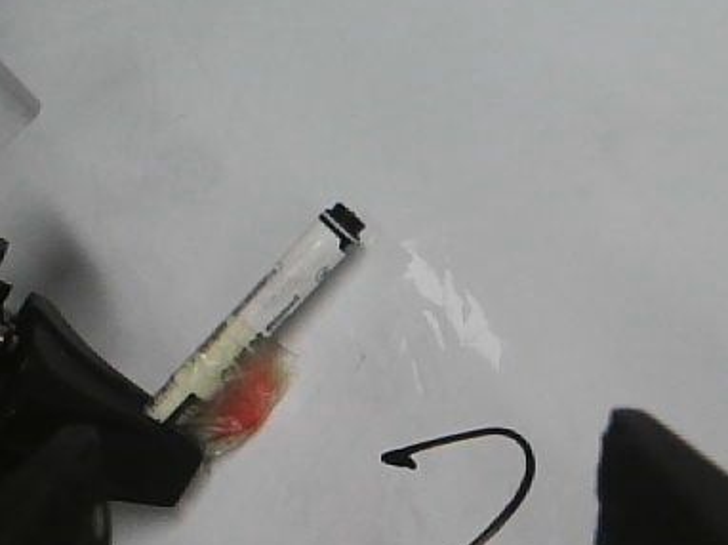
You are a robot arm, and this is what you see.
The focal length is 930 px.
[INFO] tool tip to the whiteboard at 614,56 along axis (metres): 0.202
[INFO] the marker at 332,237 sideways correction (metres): left: 0.007
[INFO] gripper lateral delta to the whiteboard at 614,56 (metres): right: 0.085
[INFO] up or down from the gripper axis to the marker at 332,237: down
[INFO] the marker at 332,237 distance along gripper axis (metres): 0.206
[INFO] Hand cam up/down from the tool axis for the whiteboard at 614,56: up
